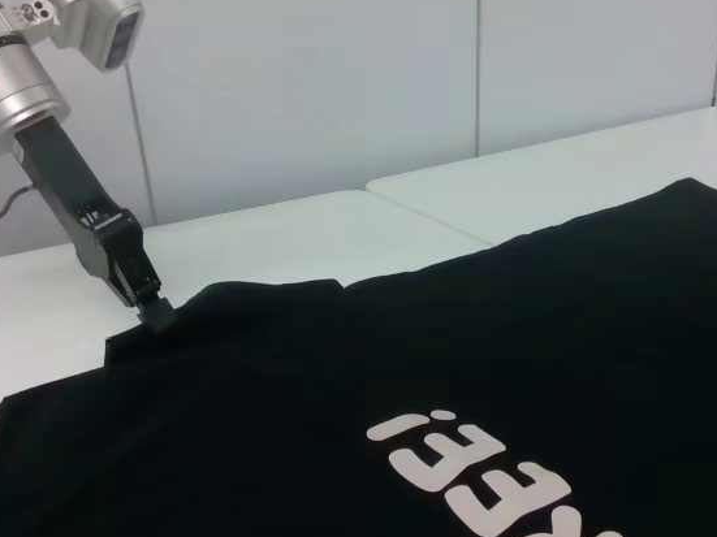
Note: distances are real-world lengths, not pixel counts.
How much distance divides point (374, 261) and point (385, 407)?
0.24 m

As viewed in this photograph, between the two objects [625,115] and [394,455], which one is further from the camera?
[625,115]

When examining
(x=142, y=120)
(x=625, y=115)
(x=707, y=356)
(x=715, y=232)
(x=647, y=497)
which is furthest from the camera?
(x=625, y=115)

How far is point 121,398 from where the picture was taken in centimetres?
45.9

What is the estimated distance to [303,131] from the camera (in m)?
0.87

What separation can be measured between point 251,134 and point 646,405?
1.779 feet

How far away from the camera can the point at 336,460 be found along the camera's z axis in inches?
15.52

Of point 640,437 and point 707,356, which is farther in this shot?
point 707,356

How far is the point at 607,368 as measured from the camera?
46.8cm

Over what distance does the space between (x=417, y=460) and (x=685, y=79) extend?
2.940 feet

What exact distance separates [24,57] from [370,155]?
0.48 m

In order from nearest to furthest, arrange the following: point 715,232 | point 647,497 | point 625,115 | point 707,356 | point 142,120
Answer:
point 647,497, point 707,356, point 715,232, point 142,120, point 625,115

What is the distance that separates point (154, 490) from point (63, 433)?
0.270ft

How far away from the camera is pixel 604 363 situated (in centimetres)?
47.3

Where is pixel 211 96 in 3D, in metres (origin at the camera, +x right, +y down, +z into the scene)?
(-0.150, -0.176, 0.815)

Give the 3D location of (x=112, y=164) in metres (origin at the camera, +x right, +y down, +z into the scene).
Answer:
(-0.244, -0.104, 0.795)

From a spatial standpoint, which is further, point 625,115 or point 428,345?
point 625,115

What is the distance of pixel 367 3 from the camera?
85.2cm

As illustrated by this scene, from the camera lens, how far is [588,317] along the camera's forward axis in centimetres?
53.4

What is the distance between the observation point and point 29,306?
0.61m

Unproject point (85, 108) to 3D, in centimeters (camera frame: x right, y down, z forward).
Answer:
(-26.1, -15.3, 76.8)

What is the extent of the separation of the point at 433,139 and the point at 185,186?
30.3 cm

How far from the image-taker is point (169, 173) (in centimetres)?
82.2
